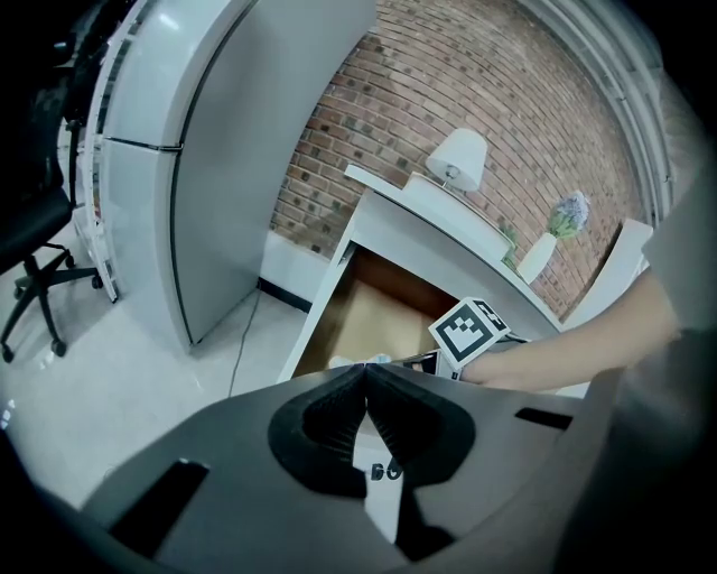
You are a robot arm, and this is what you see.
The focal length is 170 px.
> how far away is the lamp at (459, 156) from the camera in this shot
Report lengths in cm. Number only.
42
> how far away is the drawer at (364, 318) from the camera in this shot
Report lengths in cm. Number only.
35
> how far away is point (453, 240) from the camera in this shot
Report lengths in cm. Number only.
23
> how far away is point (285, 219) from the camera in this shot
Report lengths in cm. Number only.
77
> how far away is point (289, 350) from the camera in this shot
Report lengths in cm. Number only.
72
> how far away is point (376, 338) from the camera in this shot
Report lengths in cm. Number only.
34
